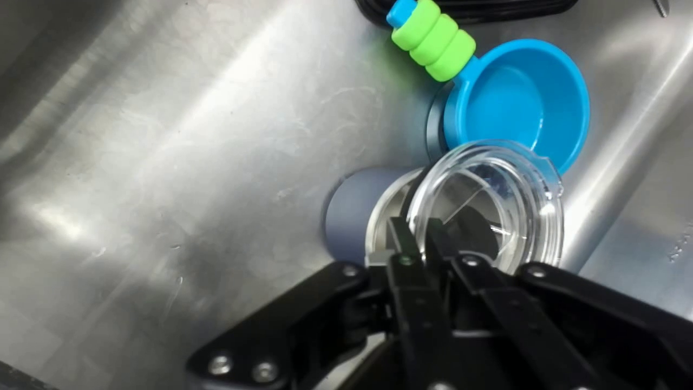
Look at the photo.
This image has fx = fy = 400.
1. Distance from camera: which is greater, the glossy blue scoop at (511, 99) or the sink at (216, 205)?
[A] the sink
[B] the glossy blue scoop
B
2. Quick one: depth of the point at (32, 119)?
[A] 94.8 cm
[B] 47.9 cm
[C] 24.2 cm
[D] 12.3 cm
C
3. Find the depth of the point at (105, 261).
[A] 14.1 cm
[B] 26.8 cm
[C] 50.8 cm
B
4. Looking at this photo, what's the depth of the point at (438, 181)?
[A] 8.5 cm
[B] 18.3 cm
B
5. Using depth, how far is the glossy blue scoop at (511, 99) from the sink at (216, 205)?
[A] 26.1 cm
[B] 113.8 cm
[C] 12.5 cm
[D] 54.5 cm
A
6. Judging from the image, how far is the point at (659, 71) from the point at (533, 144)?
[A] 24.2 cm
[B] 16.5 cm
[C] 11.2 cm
B
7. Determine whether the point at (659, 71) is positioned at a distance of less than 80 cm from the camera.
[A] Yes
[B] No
A
